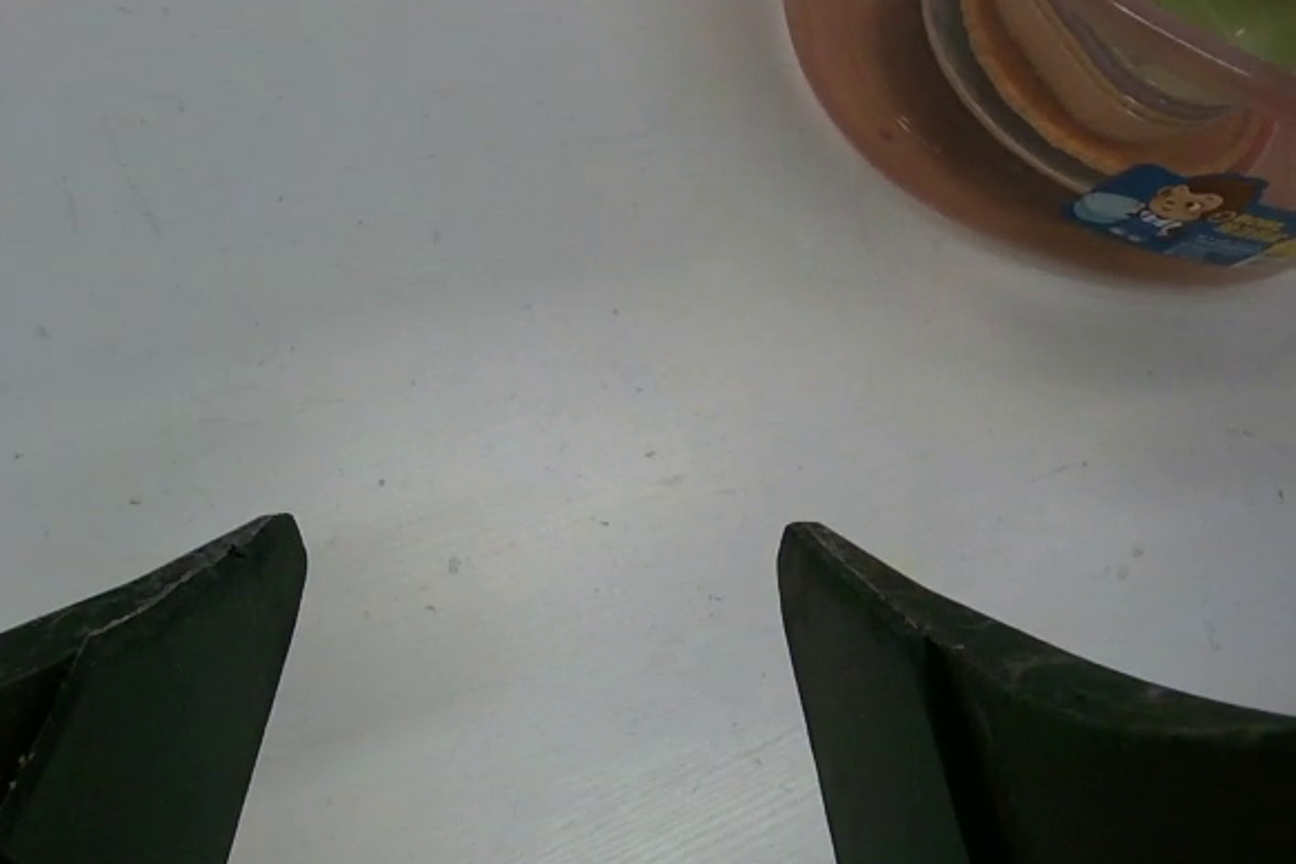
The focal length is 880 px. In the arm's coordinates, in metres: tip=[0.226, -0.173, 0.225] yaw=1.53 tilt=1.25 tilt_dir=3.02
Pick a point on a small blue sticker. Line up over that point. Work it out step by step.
Small blue sticker: at (1214, 220)
Where the gripper would land: (435, 663)
Gap right in the image: about 0.327 m
Gap up in the image: about 0.192 m
Image right, in the arm's axes = (cos(yaw), sin(yaw)) = (cos(1.53), sin(1.53)) = (0.041, 0.999)
Image up, in the arm's axes = (-sin(yaw), cos(yaw)) = (-0.999, 0.041)
Move = gap right * image right + gap up * image up = 0.327 * (0.041, 0.999) + 0.192 * (-0.999, 0.041) = (-0.178, 0.335) m
Goal = tip + move = (0.226, -0.173) + (-0.178, 0.335) = (0.048, 0.162) m
Distance to move = sqrt((-0.178)^2 + 0.335^2) = 0.379 m
Lined up before the move (within 0.02 m)? 0.379 >= 0.02, so no
